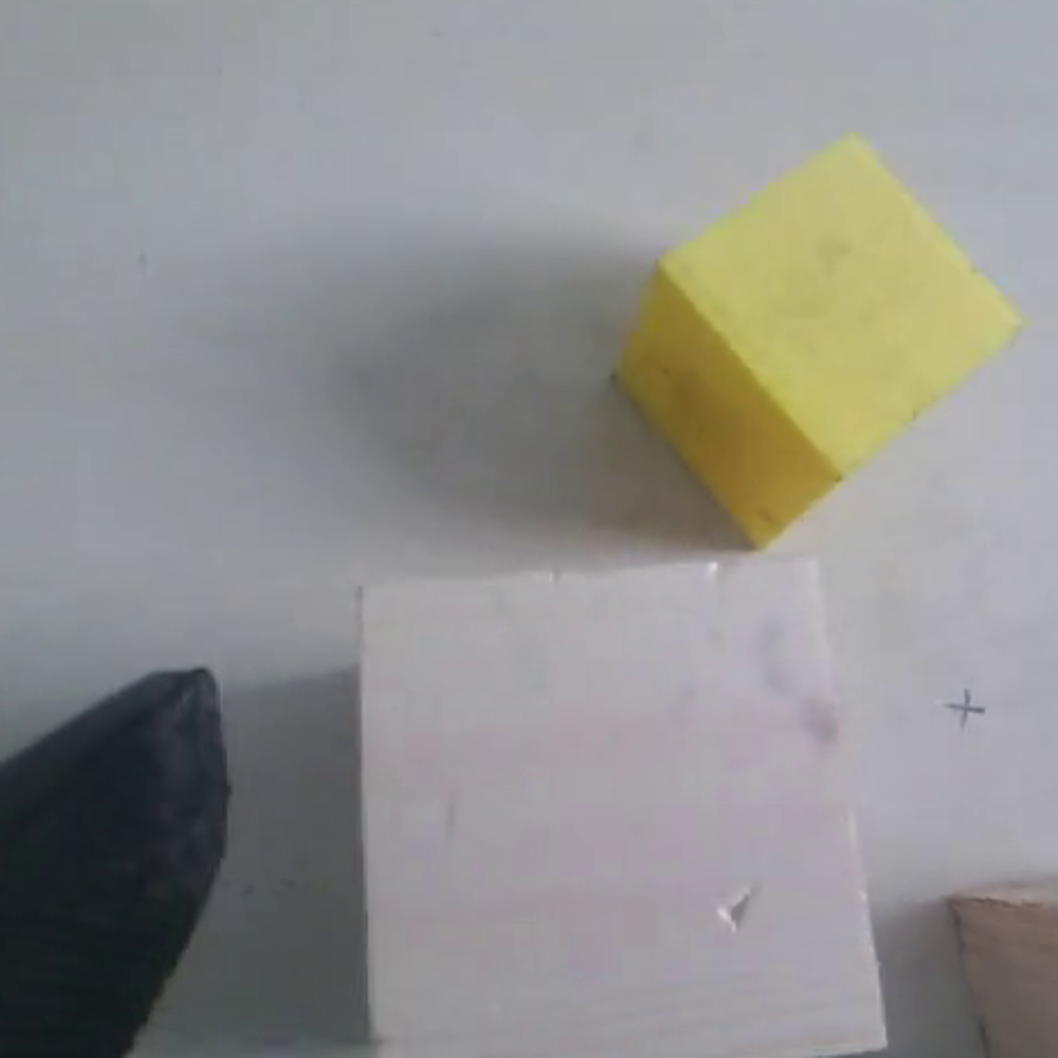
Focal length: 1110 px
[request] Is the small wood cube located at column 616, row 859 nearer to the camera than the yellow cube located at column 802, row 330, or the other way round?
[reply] The small wood cube.
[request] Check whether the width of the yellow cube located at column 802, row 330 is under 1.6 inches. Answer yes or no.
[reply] No.
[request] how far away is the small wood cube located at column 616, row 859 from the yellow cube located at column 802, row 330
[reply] 113 millimetres.
